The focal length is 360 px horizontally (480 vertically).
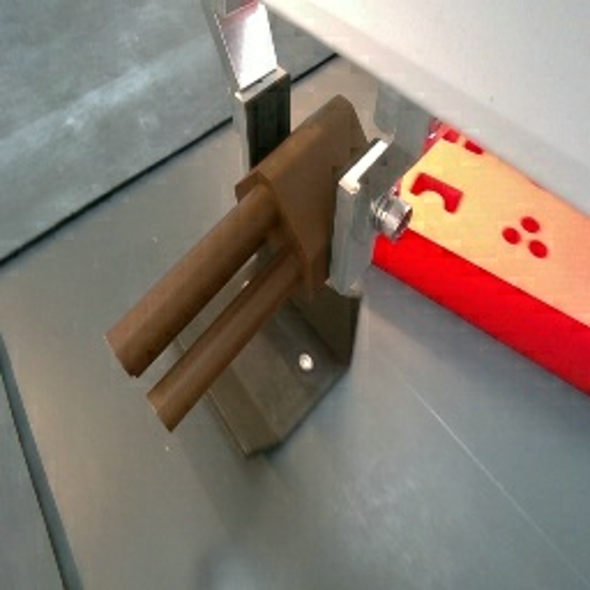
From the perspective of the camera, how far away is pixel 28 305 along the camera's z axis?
0.337 m

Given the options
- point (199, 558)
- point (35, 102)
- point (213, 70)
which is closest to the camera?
point (199, 558)

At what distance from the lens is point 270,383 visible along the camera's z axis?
28.4 centimetres

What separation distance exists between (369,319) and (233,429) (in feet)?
0.470

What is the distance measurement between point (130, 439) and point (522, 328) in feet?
1.024

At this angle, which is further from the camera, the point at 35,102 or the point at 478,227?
the point at 35,102

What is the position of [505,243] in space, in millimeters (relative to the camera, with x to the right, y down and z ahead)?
(174, -31, 285)

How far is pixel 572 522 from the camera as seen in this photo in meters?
0.237

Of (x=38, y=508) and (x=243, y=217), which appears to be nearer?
(x=243, y=217)

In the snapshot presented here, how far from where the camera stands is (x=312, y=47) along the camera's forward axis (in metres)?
0.507

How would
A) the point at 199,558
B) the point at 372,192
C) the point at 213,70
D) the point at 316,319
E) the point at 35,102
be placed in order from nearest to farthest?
the point at 372,192 → the point at 199,558 → the point at 316,319 → the point at 35,102 → the point at 213,70

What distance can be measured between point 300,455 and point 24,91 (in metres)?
0.386

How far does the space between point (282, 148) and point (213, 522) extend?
0.671 ft

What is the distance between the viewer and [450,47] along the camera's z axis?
0.064 meters

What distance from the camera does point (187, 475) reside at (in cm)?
26.1

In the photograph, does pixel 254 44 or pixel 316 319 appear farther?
pixel 316 319

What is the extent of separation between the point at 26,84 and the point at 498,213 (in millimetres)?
465

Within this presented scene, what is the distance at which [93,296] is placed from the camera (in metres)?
0.340

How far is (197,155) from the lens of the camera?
431mm

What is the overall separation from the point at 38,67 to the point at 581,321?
20.39 inches

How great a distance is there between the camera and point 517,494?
246mm

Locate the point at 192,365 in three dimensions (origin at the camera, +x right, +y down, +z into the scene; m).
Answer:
(-0.031, 0.017, 0.115)

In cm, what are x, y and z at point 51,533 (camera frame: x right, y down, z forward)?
(-16.4, 12.4, 24.6)
